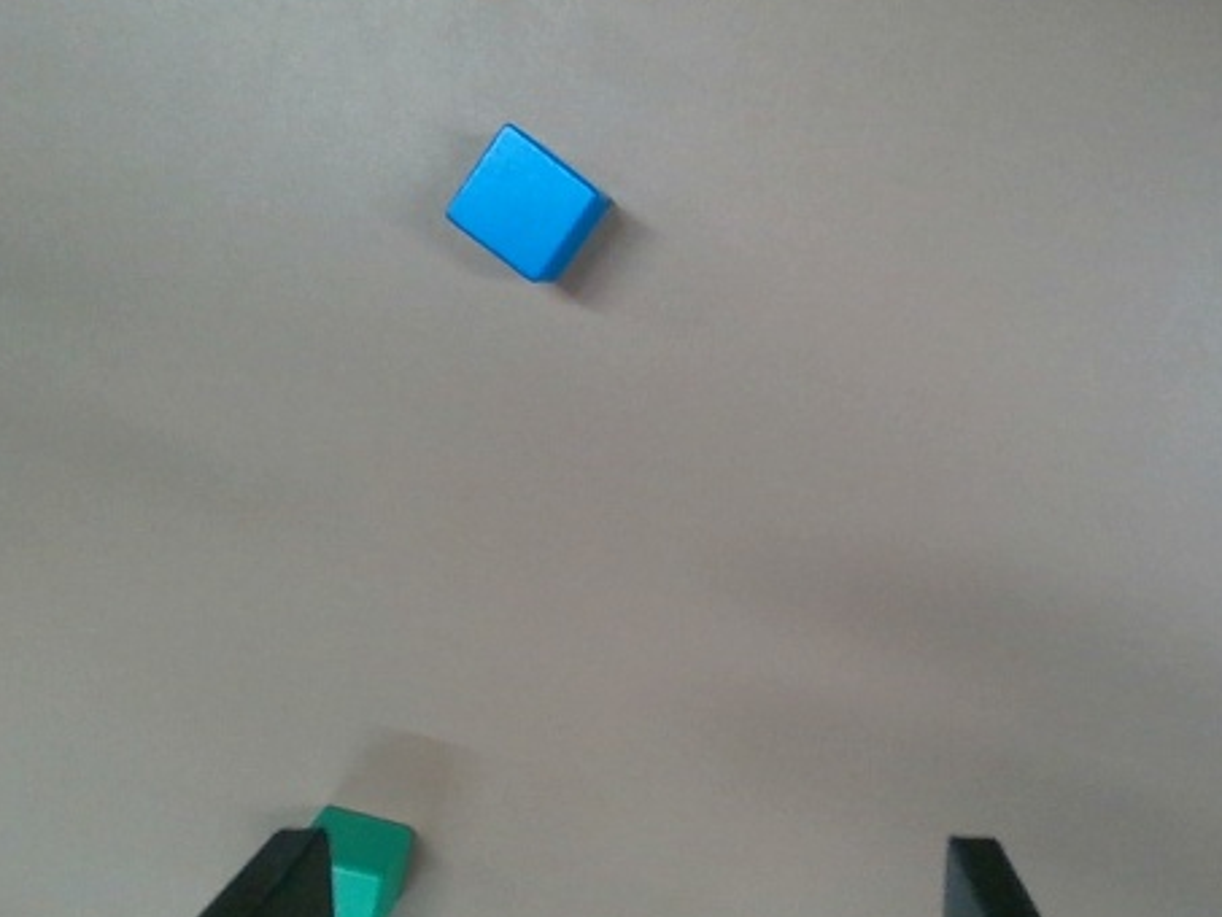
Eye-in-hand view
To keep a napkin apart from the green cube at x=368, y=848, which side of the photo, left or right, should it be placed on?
right
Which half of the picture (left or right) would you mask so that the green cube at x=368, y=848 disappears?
left
